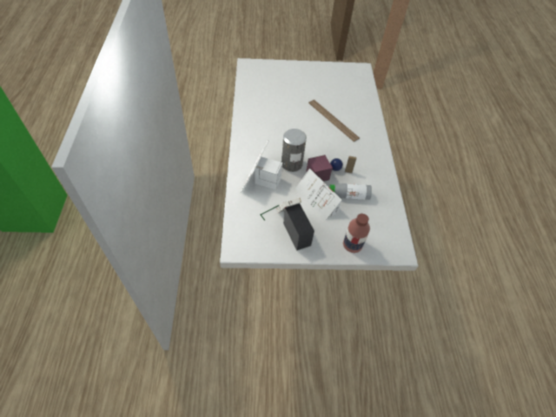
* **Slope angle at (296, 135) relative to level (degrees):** 0
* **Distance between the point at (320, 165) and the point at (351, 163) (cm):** 10
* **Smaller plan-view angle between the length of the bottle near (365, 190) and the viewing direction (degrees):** 90
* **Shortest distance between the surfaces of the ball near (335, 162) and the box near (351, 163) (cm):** 1
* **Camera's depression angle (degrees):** 54
